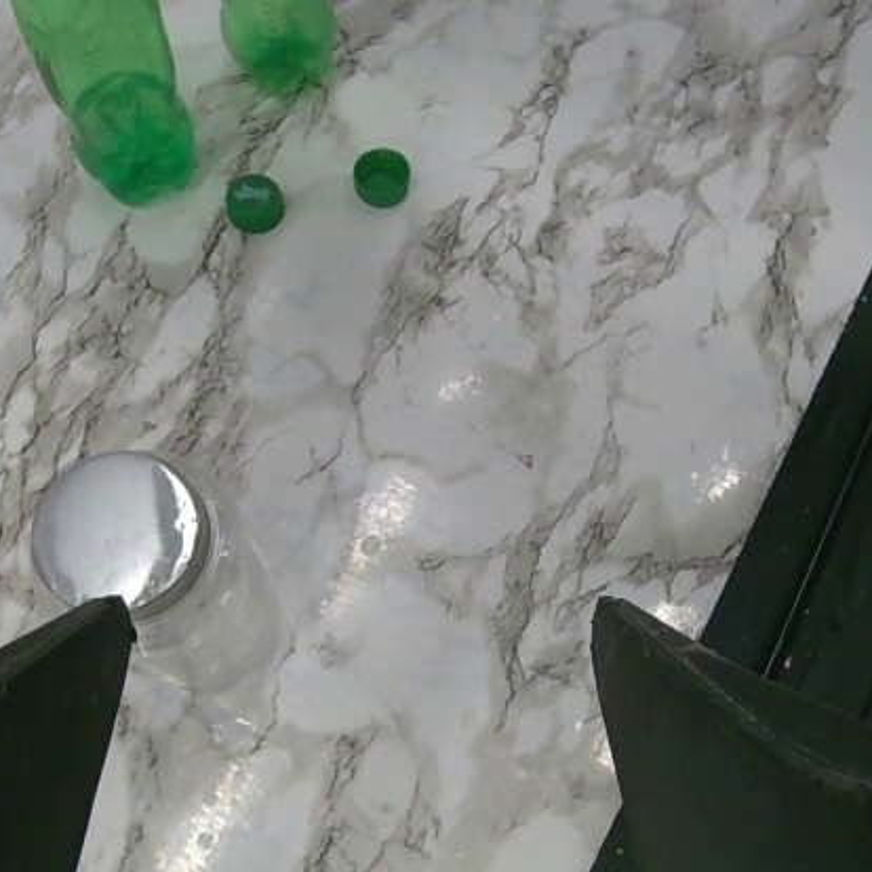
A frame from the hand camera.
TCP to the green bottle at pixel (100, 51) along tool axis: 29.0 cm
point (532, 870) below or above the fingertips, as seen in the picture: below
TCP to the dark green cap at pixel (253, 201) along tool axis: 31.4 cm
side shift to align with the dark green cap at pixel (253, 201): left 6.5 cm
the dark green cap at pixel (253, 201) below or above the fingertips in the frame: above
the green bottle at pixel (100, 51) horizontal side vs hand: left
